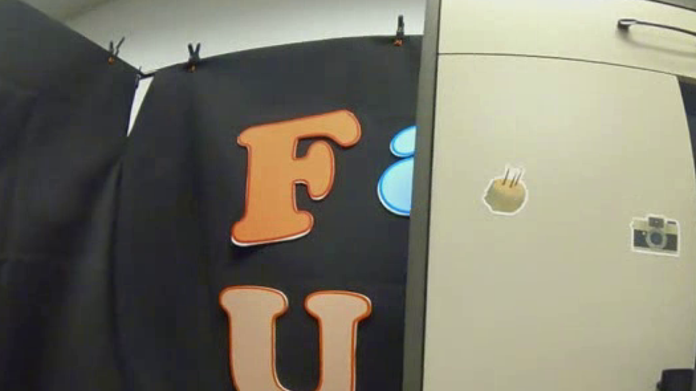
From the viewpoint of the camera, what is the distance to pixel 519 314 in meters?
0.320

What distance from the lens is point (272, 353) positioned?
81.3cm

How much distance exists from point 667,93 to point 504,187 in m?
0.221

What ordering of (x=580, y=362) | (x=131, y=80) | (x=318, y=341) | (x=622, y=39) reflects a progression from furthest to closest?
(x=131, y=80), (x=318, y=341), (x=622, y=39), (x=580, y=362)

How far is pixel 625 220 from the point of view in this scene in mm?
315

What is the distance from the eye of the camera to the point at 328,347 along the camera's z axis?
787 millimetres

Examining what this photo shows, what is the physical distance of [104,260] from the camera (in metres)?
0.833

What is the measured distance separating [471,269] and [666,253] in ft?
0.593

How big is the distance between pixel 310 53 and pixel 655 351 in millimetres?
1027

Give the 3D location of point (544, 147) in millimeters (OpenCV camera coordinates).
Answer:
(175, -57, 359)

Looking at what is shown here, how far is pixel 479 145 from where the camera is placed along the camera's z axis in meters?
0.379

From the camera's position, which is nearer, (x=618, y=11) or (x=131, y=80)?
(x=618, y=11)

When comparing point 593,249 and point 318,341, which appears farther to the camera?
point 318,341

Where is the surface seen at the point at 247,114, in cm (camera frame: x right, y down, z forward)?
(-24.7, -23.1, 100.3)

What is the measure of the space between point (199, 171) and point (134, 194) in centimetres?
16.9

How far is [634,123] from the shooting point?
0.340m

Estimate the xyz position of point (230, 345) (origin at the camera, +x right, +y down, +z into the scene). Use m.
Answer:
(-0.268, 0.348, 0.842)

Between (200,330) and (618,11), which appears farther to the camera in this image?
(200,330)

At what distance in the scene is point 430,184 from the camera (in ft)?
1.249

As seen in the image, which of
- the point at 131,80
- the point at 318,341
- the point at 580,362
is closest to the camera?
the point at 580,362

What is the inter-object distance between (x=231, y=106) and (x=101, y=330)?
0.650 metres

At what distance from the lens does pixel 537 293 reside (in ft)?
1.053

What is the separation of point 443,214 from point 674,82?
303 millimetres
